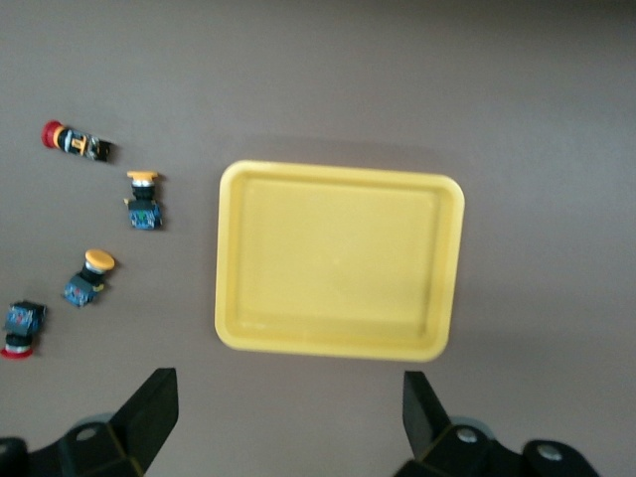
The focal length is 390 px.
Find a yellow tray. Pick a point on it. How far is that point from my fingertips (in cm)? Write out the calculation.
Where the fingertips would meet: at (295, 380), depth ≈ 16.4 cm
Yellow tray: at (338, 180), depth ≈ 52.5 cm
Forward = object depth - fingertip depth = 52.5 - 16.4 = 36.1 cm
Right of the fingertips ≈ 3.5 cm
Down from the fingertips ≈ -14.1 cm
Distance = √(forward² + right² + down²) = √(36.1² + 3.5² + (-14.1)²) = 38.9 cm
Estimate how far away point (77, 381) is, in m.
0.583
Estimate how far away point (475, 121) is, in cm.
53.2
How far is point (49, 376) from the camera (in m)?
0.582
